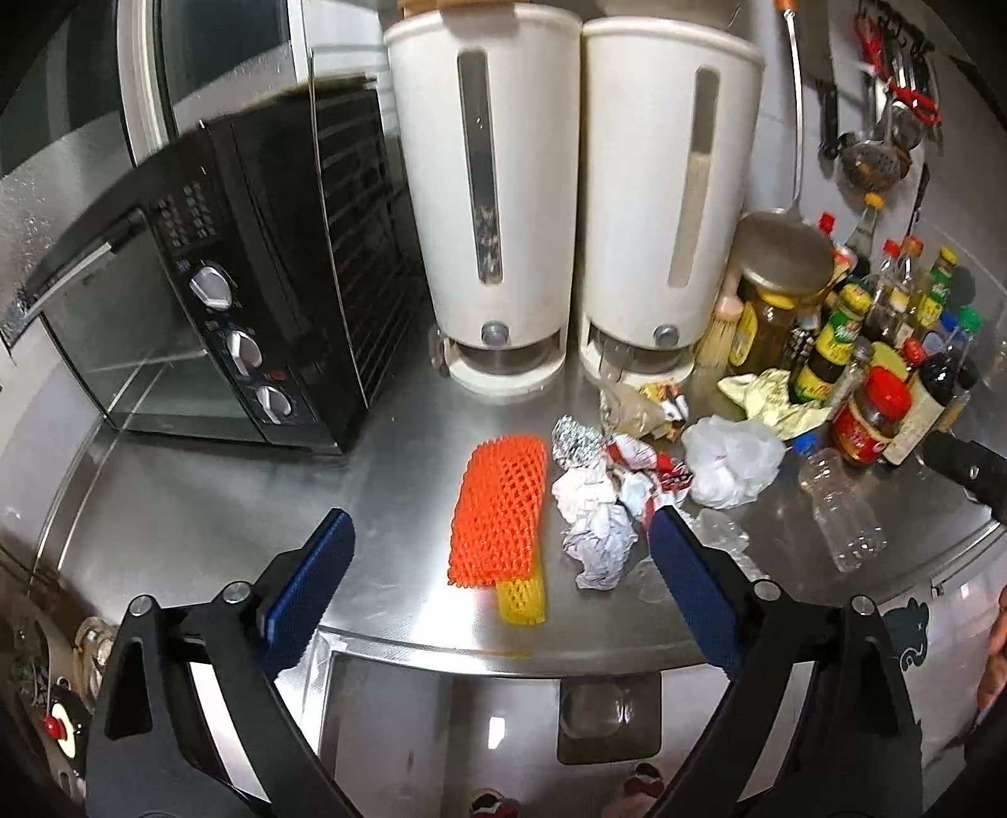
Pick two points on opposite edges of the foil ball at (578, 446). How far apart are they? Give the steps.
Real size ≈ 4.5 cm
Edges: (577, 420), (579, 467)
Apparent size = √((579 − 577)² + (467 − 420)²) = 47 px
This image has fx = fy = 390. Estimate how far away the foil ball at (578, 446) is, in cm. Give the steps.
Depth = focal length × real size ÷ apparent size = 390 × 4.5 ÷ 47 = 37.3 cm
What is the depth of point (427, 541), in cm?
32.4
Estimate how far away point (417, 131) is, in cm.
24.5
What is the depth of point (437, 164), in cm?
26.0
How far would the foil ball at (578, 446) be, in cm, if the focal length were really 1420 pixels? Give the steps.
Depth = focal length × real size ÷ apparent size = 1420 × 4.5 ÷ 47 = 136.0 cm
